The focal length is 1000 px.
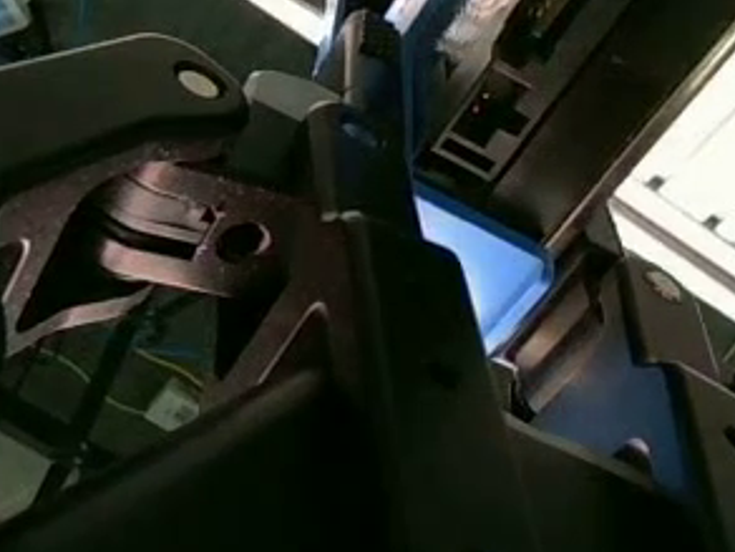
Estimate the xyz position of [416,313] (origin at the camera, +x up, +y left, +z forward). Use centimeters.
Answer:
(-0.3, -0.4, 9.0)

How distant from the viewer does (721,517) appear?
90 millimetres

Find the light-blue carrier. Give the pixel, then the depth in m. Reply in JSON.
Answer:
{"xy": [492, 265], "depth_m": 0.135}

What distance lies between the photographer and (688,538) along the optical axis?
0.09m

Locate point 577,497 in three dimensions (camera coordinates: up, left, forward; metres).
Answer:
(-0.020, -0.019, 0.091)

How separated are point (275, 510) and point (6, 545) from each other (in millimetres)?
20

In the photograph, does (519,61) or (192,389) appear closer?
(519,61)

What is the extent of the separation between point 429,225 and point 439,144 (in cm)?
1.1

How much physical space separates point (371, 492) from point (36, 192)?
0.04 metres

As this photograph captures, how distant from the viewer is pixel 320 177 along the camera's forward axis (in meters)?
0.11

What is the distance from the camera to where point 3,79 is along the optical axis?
0.09m

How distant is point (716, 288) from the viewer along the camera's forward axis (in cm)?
55.0

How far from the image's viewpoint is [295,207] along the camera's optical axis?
0.11 metres

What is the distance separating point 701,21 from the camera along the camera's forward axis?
4.90 inches

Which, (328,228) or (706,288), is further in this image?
(706,288)

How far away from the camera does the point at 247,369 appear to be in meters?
0.10

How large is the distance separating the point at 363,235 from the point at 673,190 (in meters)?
0.45
